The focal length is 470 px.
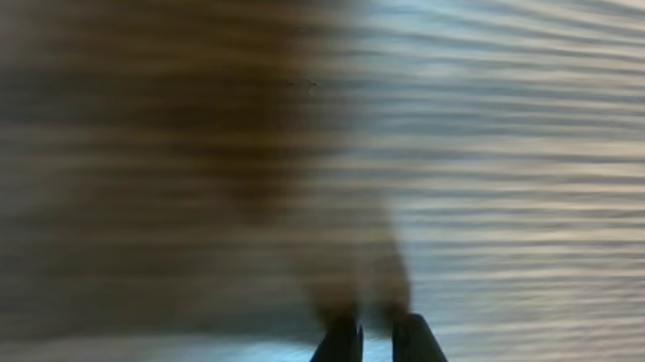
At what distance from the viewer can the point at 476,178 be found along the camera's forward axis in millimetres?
89

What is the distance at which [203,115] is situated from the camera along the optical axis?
0.265ft

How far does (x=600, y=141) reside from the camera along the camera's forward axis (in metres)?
0.089

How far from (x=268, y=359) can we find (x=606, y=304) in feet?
0.254

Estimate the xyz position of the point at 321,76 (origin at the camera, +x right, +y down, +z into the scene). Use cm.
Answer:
(0.0, -1.8, 8.0)

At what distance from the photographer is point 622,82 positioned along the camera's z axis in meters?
0.085

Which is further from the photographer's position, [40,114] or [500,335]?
[500,335]

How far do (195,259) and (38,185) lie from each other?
0.028m

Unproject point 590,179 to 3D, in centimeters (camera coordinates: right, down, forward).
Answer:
(5.5, 0.0, 9.2)

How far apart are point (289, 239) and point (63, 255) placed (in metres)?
0.039

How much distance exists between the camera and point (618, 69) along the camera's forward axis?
0.084 m

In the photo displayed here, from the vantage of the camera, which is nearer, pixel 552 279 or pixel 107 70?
pixel 107 70

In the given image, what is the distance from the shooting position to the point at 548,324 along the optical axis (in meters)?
0.104

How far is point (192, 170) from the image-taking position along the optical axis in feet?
0.276

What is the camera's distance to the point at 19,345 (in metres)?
0.093

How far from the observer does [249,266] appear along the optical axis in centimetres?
9.2

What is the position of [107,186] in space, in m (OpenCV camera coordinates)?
(-0.036, 0.001, 0.084)

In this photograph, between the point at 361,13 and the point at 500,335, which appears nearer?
the point at 361,13

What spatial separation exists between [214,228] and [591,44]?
0.077 m

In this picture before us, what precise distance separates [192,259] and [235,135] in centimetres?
2.5
